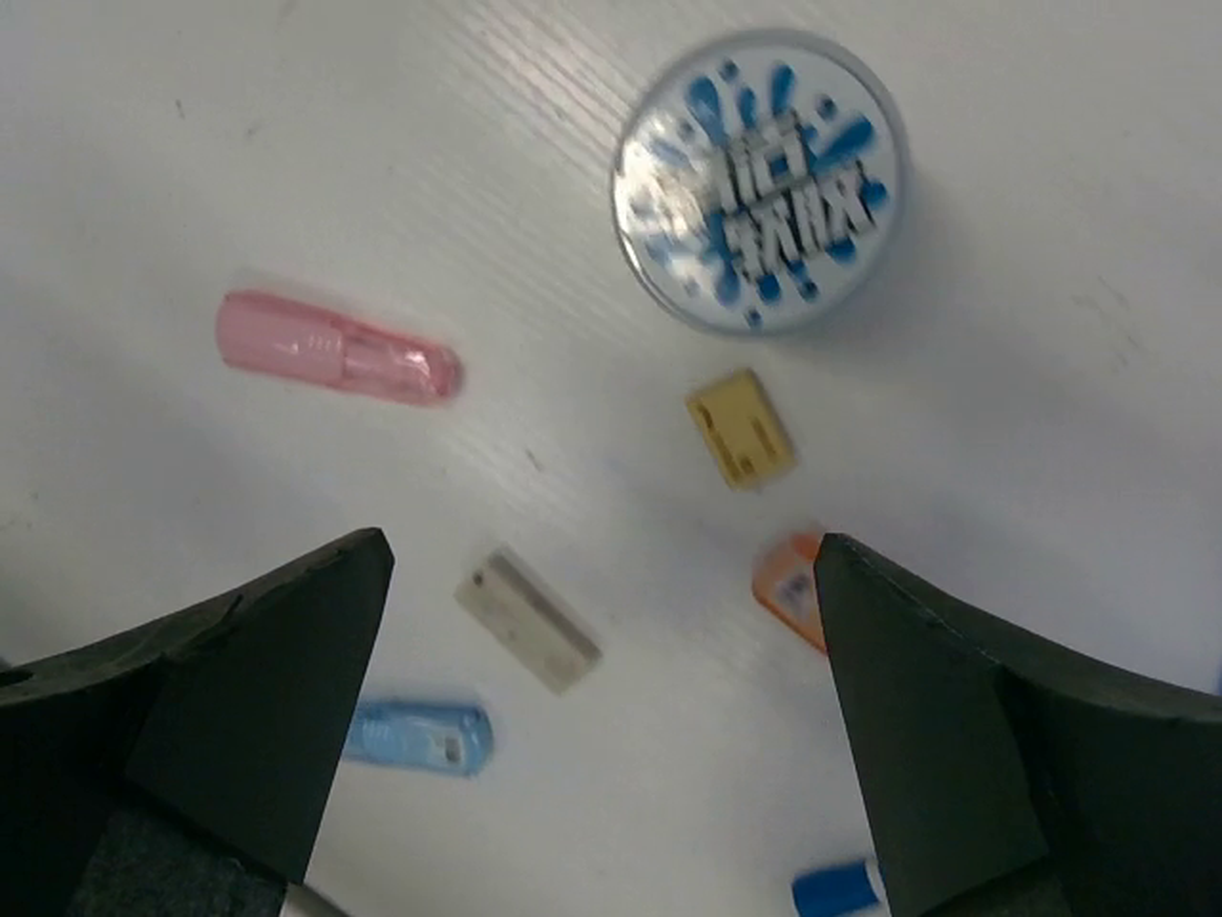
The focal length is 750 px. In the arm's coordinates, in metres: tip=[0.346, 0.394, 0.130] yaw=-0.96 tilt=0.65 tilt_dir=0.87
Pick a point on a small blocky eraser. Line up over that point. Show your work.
Small blocky eraser: at (736, 419)
Going straight down, the gripper lands at: (674, 436)
Offset right in the image ≈ 0.021 m
Offset up in the image ≈ 0.009 m
Image right, in the arm's axes = (cos(yaw), sin(yaw)) = (cos(-0.96), sin(-0.96)) = (0.574, -0.819)
Image up, in the arm's axes = (-sin(yaw), cos(yaw)) = (0.819, 0.574)
Move = offset right × image right + offset up × image up = 0.021 × (0.574, -0.819) + 0.009 × (0.819, 0.574) = (0.019, -0.012) m
New position = tip + move = (0.346, 0.394) + (0.019, -0.012) = (0.365, 0.382) m
Distance to move = √(0.019² + (-0.012)²) = 0.022 m
Lined up before moving (within 0.02 m)? 0.022 ≥ 0.02, so no
